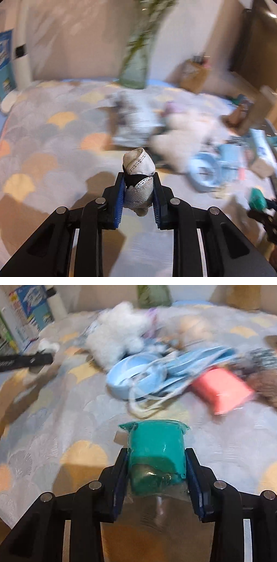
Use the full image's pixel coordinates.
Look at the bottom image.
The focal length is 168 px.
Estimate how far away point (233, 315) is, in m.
0.305
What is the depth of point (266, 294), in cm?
32.7
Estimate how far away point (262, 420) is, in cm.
14.8
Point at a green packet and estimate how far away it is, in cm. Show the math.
Pixel: (156, 451)
Opposite edges: (128, 460), (184, 450)
Span in the image = √((184 − 128)² + (460 − 450)²) = 57 px
Physical span ≈ 3.7 cm
Depth = focal length × physical span / span in the image = 168 × 3.7 / 57 = 10.9 cm
